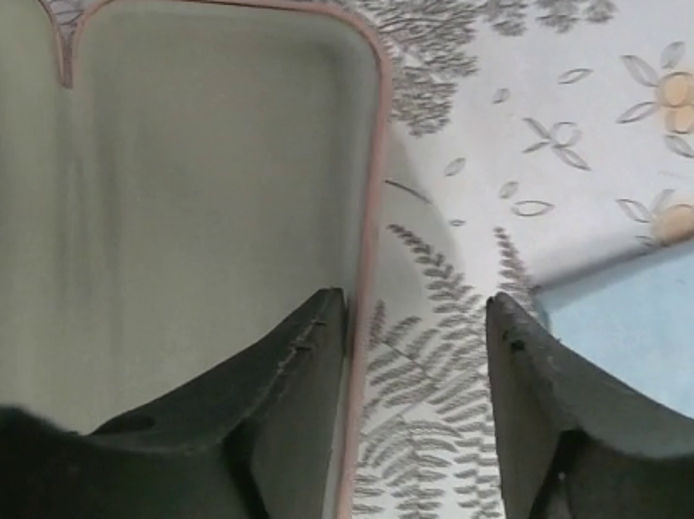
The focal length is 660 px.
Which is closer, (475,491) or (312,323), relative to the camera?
(312,323)

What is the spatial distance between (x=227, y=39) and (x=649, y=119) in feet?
0.355

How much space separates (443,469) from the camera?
0.631 ft

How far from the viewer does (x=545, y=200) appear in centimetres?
16.8

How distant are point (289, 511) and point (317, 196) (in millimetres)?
90

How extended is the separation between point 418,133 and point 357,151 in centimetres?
1.6

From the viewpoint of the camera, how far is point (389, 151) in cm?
16.5

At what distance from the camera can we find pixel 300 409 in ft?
0.327

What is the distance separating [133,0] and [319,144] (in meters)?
0.054

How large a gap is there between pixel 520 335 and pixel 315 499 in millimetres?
45

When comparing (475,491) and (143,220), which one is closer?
(143,220)

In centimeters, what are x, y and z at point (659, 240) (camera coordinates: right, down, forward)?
(8.6, -0.5, 17.1)

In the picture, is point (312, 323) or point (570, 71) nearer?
point (312, 323)

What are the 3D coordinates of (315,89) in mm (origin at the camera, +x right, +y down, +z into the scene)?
(-7, -42, 160)

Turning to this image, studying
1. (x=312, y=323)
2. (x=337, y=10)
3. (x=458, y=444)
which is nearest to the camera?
(x=312, y=323)

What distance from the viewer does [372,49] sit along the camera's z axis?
6.18 inches

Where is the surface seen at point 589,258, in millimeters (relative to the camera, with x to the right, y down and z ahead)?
(66, 0, 172)

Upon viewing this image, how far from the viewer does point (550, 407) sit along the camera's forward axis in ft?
0.265

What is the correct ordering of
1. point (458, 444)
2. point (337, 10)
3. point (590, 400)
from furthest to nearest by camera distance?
point (458, 444) > point (337, 10) > point (590, 400)

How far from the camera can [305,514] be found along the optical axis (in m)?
0.107

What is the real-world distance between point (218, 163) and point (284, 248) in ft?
0.088

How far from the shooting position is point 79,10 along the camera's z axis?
157 millimetres

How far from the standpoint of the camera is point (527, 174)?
0.545 feet
